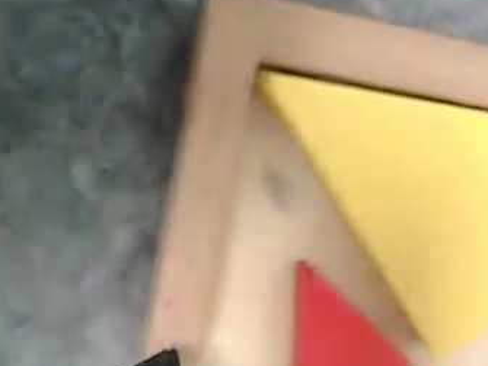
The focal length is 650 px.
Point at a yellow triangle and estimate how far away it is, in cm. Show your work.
Position in the image: (474, 204)
Edge pixels: (432, 349), (477, 111)
Size in pixels = √((477 - 432)² + (349 - 111)²) = 242 px
Real size ≈ 5.0 cm
Distance = focal length × real size / size in pixels = 650 × 5.0 / 242 = 13.4 cm
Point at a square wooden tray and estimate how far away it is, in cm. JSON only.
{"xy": [251, 210], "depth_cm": 12.8}
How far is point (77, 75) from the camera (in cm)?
11.7
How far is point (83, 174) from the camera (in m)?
0.123
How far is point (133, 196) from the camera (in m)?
0.126
